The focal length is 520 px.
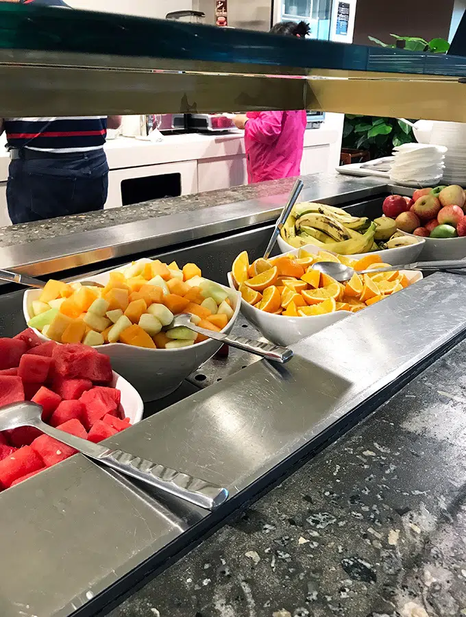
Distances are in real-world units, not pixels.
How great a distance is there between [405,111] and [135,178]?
255 cm

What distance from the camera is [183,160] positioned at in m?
3.48

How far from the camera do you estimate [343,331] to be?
713mm

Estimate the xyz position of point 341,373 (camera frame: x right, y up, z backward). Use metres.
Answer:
(0.13, -0.08, -0.61)

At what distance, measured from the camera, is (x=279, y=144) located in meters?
3.06

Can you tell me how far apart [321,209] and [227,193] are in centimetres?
40

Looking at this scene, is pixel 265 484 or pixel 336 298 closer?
pixel 265 484

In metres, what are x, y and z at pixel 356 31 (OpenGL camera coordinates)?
(1.25, 2.80, -5.20)

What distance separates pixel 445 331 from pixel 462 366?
60 millimetres

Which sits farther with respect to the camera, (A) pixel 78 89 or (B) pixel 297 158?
(B) pixel 297 158

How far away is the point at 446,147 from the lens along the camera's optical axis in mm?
1712

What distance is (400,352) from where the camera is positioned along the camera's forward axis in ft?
2.18

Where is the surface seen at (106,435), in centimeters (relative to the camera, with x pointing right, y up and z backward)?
(-14, -14, -57)

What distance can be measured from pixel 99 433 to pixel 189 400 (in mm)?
105

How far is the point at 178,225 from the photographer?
3.80 ft

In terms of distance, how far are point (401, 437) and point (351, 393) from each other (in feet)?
0.23

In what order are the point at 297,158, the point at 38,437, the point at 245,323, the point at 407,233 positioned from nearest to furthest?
1. the point at 38,437
2. the point at 245,323
3. the point at 407,233
4. the point at 297,158

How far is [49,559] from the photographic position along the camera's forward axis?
379 millimetres

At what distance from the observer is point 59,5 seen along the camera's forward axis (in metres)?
0.35

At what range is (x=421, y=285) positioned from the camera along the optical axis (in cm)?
90

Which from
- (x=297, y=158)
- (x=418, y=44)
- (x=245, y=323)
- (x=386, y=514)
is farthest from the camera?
(x=297, y=158)

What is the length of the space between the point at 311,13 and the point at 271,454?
4648 mm

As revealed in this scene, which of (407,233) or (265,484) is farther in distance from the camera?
(407,233)
